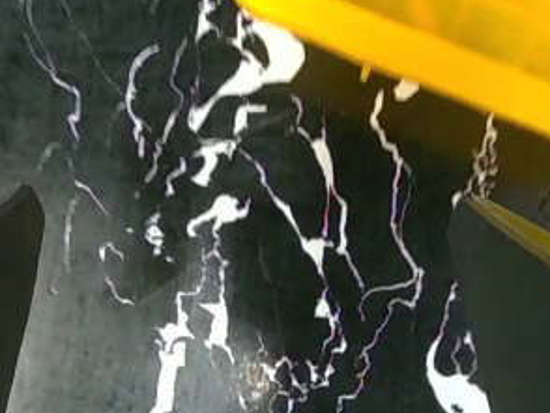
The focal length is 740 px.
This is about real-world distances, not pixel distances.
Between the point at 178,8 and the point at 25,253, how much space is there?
145 millimetres

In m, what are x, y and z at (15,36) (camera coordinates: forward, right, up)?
(0.265, -0.097, 0.063)

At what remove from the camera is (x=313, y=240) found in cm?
25.8

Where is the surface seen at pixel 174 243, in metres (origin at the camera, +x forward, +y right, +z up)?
(0.261, -0.035, -0.013)

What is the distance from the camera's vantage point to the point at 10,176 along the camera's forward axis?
264mm

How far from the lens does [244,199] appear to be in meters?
0.26

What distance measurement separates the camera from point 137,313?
0.857 feet

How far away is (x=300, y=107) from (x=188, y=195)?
50mm

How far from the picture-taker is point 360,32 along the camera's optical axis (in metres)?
0.20

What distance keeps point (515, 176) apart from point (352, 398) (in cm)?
9.4

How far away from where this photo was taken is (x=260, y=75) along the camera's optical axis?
0.26 metres

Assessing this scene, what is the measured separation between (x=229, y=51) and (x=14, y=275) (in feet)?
0.48

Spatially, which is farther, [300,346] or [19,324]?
[300,346]

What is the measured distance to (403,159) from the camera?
0.26m

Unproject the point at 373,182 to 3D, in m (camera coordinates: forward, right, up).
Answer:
(0.257, 0.034, 0.009)

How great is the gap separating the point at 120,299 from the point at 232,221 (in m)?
0.05

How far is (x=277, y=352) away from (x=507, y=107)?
117mm

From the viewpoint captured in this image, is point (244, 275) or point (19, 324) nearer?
point (19, 324)

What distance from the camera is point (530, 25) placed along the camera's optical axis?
0.826 ft

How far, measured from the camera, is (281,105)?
0.26 meters

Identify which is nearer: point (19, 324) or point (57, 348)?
point (19, 324)
